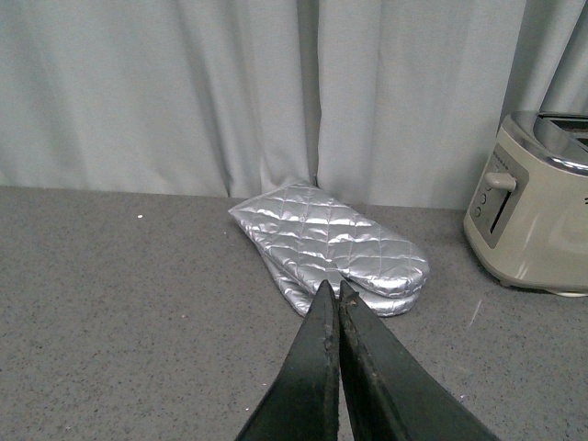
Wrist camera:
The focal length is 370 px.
Operator: Quick sanity check: the surface at (299,372) more than 4.3 centimetres out from the camera? Format: JSON
Robot: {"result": true}
Operator: Quick sanity check: the surface at (397,93) more than 90 centimetres out from the camera? Format: JSON
Robot: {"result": false}
Operator: Quick sanity check: the surface at (518,197) more than 77 centimetres out from the camera? Format: JSON
Robot: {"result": false}
Operator: Quick sanity check: the surface at (334,92) more than 30 centimetres out from the camera? Format: JSON
Robot: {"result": true}
Operator: Quick sanity check: the surface at (225,112) more than 20 centimetres out from the camera? Format: JSON
Robot: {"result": true}
